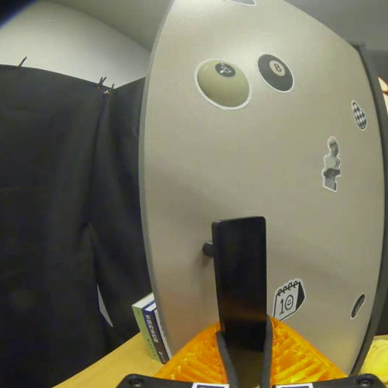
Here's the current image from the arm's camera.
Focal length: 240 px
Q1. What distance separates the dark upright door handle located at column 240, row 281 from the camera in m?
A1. 0.114 m

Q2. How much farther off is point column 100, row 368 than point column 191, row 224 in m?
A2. 0.423 m

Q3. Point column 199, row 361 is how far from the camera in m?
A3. 0.087 m

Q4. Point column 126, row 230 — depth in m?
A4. 0.931 m

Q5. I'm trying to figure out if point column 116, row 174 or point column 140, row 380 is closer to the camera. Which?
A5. Point column 140, row 380

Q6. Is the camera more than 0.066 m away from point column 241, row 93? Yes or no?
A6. Yes

